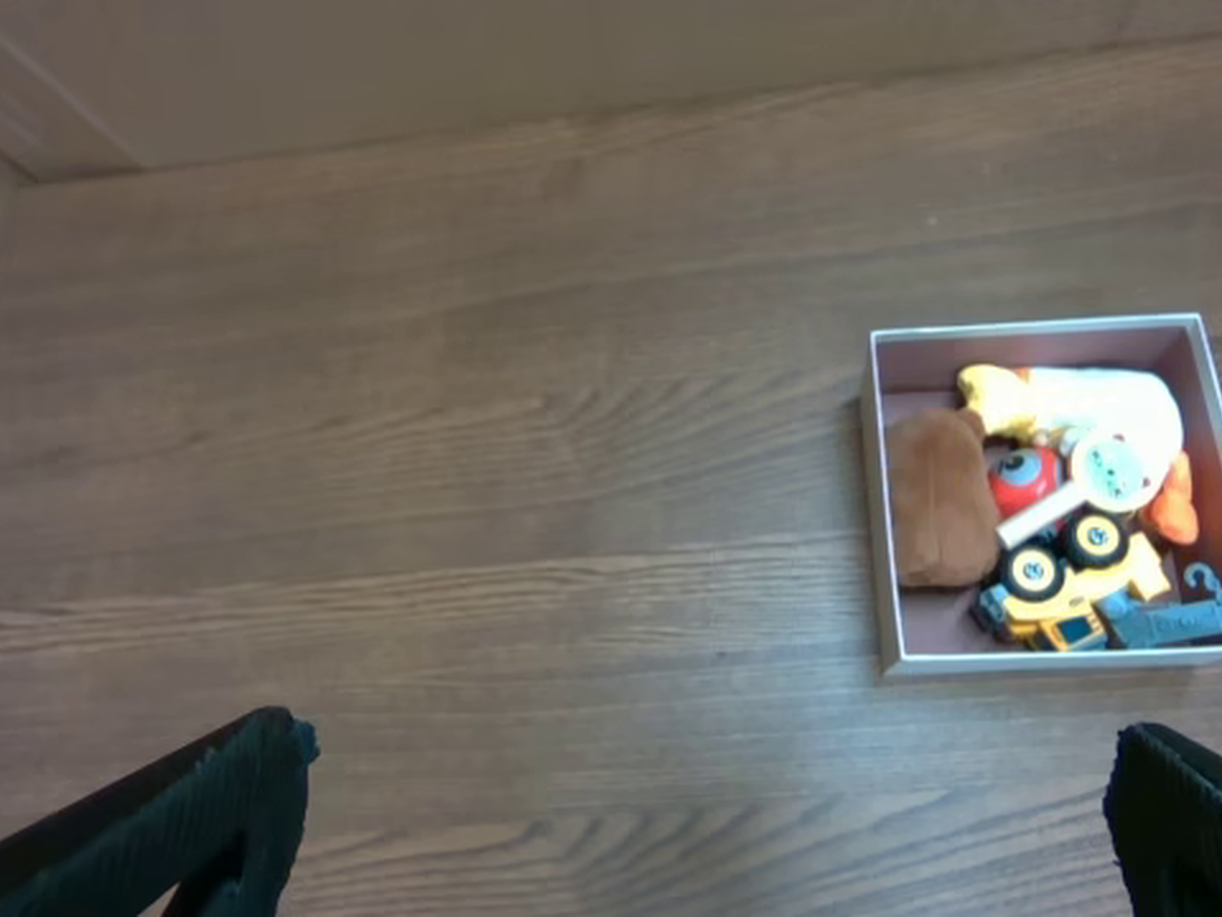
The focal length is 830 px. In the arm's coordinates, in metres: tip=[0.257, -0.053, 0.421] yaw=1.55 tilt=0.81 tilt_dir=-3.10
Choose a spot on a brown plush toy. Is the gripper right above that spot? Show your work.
Brown plush toy: pixel (945, 510)
Going straight down, the gripper lands at: (754, 763)
Offset right in the picture ≈ 0.108 m
Offset up in the picture ≈ 0.134 m
Picture right, in the arm's axes = (cos(yaw), sin(yaw)) = (cos(1.55), sin(1.55)) = (0.021, 1.000)
Picture up, in the arm's axes = (-sin(yaw), cos(yaw)) = (-1.000, 0.021)
Move = offset right · picture right + offset up · picture up = 0.108 · (0.021, 1.000) + 0.134 · (-1.000, 0.021) = (-0.132, 0.111) m
Goal = tip + move = (0.257, -0.053) + (-0.132, 0.111) = (0.125, 0.058) m
Length of the move = √((-0.132)² + 0.111²) = 0.172 m
Lined up (within 0.02 m)? 0.172 ≥ 0.02, so no
